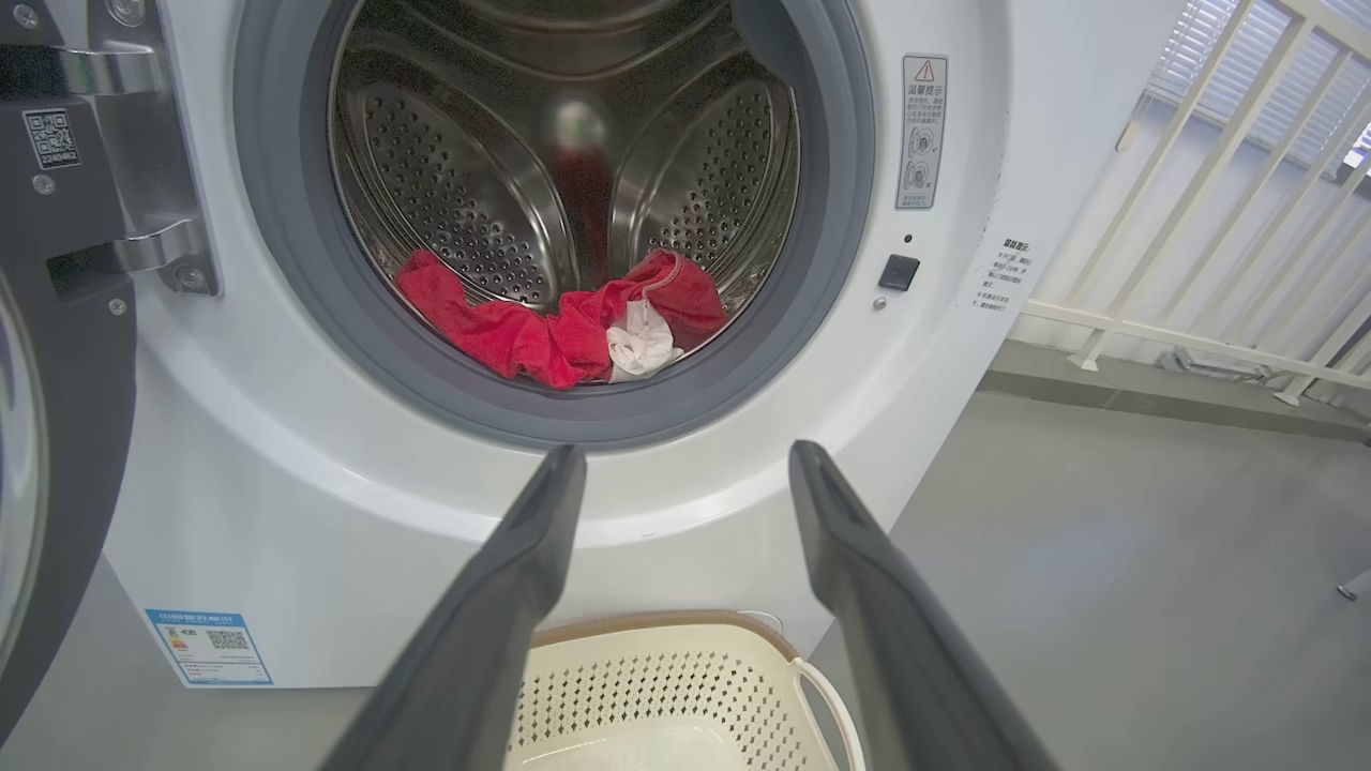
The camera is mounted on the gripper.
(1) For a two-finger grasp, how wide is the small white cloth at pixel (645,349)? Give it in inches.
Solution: 2.0
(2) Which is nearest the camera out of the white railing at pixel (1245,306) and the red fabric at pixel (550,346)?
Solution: red fabric
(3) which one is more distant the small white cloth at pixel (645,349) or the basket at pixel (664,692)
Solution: basket
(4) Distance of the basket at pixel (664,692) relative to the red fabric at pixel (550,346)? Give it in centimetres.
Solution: 32.9
